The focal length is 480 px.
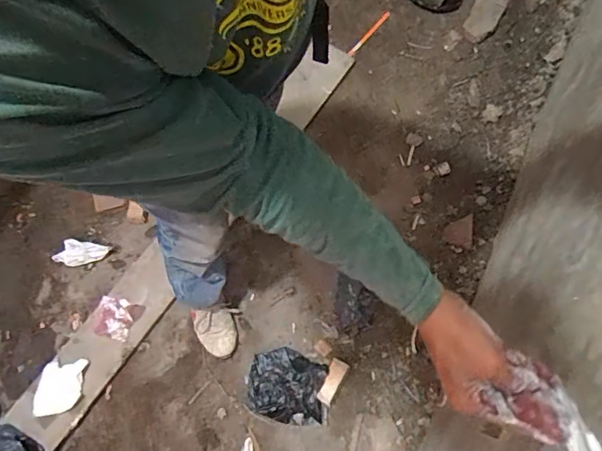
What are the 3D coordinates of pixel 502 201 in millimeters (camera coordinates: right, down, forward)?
(553, -67, 1323)

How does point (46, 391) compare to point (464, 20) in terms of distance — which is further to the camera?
point (464, 20)

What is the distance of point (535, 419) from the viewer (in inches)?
15.78

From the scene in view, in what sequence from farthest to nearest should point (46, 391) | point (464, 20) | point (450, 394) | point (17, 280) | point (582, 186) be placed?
point (464, 20) > point (17, 280) > point (46, 391) > point (582, 186) > point (450, 394)

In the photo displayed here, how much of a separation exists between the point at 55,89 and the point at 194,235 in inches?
25.10

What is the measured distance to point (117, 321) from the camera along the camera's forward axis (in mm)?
1267

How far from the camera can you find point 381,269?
0.44 metres

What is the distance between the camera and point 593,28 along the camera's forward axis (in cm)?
143.0

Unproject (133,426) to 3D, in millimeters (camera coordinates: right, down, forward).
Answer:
(-427, 511, 1221)

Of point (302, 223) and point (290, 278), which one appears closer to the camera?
point (302, 223)

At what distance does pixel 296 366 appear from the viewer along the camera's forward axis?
123.1cm

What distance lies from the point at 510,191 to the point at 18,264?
1.39m

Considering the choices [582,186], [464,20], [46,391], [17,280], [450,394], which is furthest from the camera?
[464,20]

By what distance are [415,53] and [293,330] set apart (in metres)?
0.95

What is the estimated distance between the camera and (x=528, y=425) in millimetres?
398

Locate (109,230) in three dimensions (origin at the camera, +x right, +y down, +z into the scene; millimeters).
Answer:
(-546, 15, 1373)

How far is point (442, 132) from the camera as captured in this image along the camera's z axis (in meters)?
1.45

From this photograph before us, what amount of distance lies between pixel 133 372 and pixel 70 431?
0.629 feet

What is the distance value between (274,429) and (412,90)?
3.494 feet

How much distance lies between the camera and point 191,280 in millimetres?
1133

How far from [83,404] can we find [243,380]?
0.39 m

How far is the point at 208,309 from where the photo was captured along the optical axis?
1.24 m

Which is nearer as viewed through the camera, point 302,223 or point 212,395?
point 302,223
